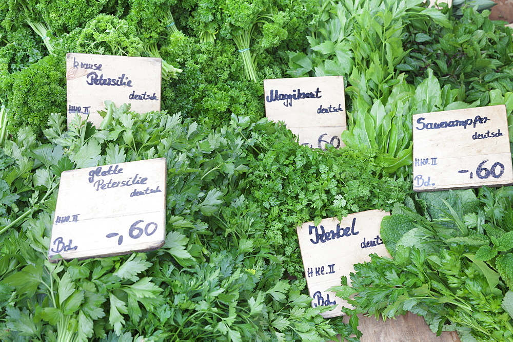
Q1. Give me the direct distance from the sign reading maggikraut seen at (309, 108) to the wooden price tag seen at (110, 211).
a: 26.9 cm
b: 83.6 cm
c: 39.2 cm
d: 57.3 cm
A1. c

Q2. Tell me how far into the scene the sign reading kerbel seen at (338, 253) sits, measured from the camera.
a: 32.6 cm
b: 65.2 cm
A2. b

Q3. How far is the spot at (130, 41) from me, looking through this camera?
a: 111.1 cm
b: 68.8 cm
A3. b

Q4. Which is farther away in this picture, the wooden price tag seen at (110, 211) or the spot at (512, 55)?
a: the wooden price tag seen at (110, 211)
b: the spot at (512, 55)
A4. b

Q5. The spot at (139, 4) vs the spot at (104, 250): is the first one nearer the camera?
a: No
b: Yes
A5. a

